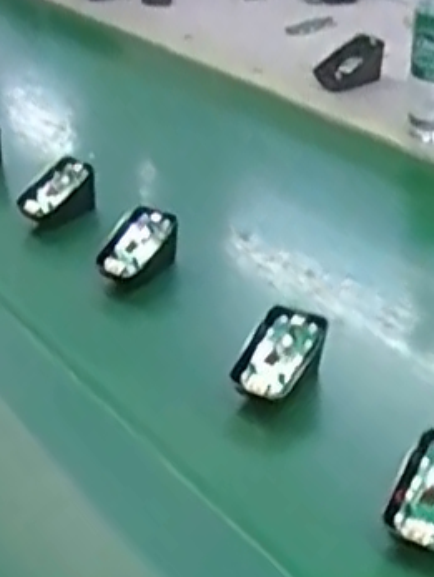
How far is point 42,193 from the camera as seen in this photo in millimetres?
835

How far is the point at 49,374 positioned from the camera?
0.60 meters

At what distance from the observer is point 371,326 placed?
69.6cm

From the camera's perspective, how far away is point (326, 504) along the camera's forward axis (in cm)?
56.8

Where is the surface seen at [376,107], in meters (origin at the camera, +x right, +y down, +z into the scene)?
(0.162, -0.182, 1.056)

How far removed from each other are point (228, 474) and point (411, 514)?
12.7cm

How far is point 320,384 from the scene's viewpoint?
0.64 meters

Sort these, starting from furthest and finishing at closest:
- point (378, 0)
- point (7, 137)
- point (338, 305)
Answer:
point (378, 0), point (7, 137), point (338, 305)

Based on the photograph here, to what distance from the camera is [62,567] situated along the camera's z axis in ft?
1.71

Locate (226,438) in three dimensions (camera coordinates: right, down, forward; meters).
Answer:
(0.007, 0.095, 0.618)

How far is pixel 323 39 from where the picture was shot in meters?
1.23

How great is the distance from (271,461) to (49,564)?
6.08 inches

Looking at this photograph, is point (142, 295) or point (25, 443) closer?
point (25, 443)

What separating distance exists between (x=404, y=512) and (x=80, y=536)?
176 mm

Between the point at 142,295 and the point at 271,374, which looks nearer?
the point at 271,374

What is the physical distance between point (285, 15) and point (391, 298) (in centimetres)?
70.7

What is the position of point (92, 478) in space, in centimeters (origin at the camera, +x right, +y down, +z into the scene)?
(-7.1, 10.8, 54.7)

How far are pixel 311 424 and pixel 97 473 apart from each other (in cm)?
14.8

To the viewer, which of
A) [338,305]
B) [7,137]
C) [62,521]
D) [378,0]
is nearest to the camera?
[62,521]

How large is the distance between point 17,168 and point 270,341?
0.43 m

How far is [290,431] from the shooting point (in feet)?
2.02

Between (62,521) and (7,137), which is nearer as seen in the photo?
(62,521)

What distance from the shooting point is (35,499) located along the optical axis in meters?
0.56
